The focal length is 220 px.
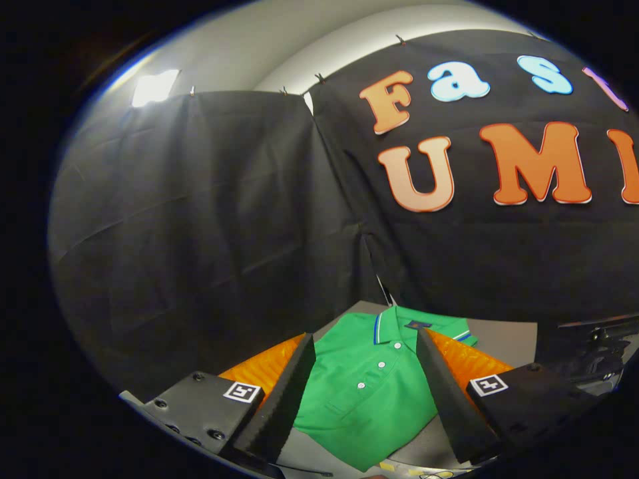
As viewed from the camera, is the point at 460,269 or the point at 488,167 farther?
the point at 460,269

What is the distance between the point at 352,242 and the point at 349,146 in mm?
632

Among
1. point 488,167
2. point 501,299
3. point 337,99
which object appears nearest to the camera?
point 488,167

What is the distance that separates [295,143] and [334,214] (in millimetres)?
519

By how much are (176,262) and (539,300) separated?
1511 mm

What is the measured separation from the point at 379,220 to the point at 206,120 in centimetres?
113.7

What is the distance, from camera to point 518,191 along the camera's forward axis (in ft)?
1.650

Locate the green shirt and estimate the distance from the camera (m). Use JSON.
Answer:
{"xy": [364, 392], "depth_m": 0.215}

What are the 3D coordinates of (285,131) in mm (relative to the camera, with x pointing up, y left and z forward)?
(703, 222, 1101)

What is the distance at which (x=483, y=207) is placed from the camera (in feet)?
2.118

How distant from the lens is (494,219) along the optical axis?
2.049 ft

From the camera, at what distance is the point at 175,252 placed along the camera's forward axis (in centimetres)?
74.6

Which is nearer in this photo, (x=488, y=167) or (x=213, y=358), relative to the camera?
(x=488, y=167)

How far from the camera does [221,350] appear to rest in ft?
2.572

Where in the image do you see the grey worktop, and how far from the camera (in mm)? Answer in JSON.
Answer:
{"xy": [504, 339], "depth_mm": 213}

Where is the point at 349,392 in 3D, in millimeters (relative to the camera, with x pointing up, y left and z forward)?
(-236, -27, 222)

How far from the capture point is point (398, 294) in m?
1.182

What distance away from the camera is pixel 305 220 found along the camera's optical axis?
1066mm

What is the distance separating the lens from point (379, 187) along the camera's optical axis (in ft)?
3.467
